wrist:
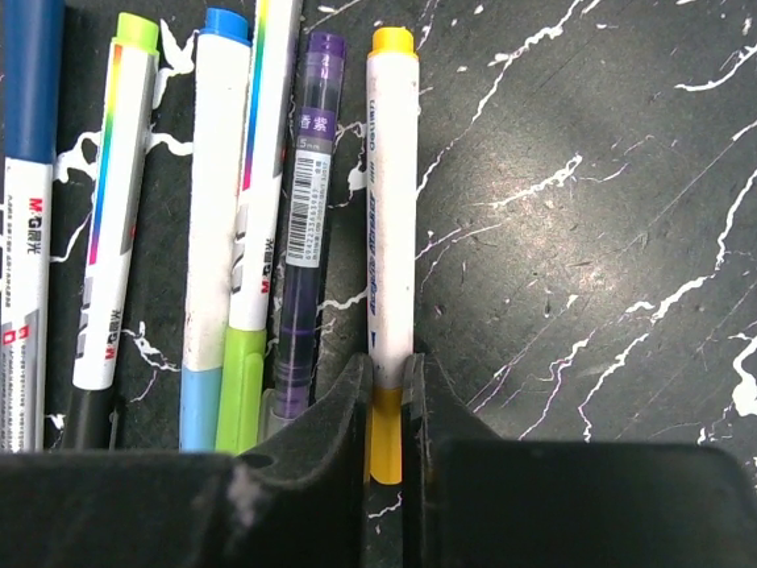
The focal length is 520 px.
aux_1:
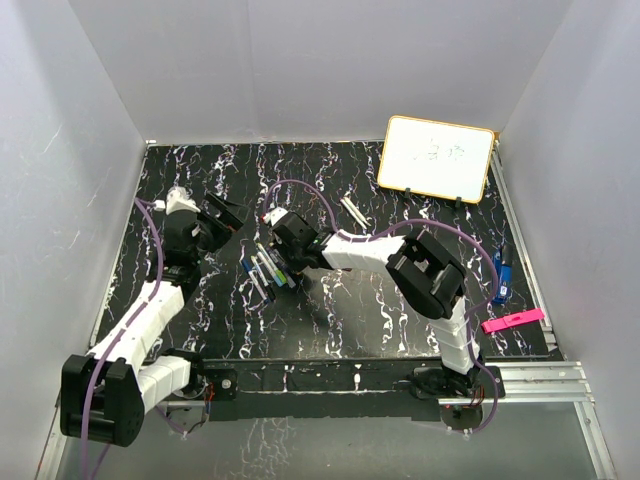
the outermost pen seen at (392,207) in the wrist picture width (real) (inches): 0.5
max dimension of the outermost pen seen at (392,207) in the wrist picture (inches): 4.8
